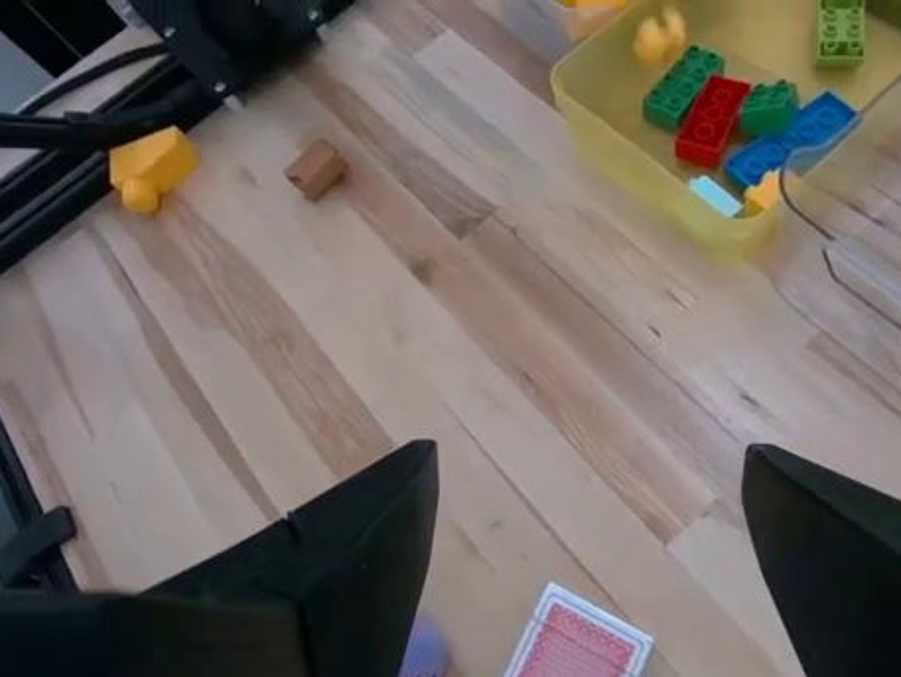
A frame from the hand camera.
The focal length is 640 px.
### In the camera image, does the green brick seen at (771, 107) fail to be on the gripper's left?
yes

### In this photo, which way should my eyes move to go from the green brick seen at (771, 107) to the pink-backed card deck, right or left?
left

